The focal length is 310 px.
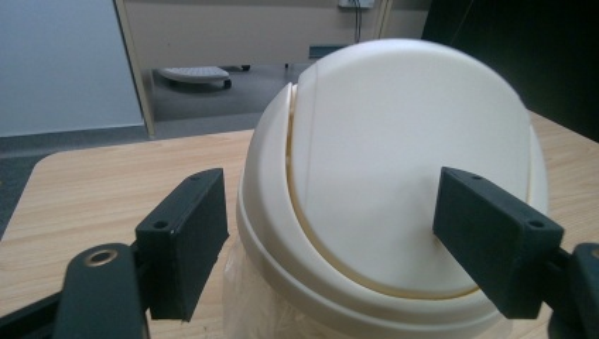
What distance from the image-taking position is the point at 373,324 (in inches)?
3.95

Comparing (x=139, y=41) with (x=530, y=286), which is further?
(x=139, y=41)

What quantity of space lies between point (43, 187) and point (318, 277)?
0.341 meters

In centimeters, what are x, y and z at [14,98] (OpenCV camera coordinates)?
(-107.1, -26.9, 114.5)

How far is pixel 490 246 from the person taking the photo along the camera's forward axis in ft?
0.234

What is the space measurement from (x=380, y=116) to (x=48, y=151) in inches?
59.91

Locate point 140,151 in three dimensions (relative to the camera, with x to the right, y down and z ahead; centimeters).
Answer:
(-19.5, -2.2, 37.4)

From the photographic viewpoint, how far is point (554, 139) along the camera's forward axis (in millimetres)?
512

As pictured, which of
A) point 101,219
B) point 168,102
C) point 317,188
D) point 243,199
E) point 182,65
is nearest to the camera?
point 317,188

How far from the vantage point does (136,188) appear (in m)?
0.323

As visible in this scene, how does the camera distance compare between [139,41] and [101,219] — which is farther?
[139,41]

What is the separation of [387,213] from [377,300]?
29mm

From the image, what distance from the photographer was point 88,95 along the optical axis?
4.027 feet

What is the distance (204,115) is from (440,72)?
1.554m

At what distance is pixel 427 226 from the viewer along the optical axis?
10.3 cm

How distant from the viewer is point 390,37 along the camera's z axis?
1.633 metres

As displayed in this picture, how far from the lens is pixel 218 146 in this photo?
0.401 metres

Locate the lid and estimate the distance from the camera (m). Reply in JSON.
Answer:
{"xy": [396, 191], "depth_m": 0.109}
